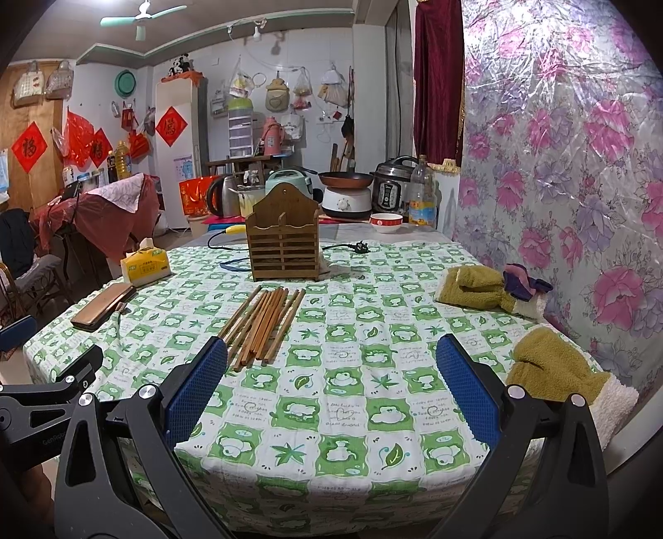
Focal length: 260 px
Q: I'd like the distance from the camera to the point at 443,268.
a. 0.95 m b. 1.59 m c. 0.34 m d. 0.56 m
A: d. 0.56 m
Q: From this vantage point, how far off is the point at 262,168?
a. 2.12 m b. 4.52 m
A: a. 2.12 m
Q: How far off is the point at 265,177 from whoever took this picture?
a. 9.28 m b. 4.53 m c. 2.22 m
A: c. 2.22 m
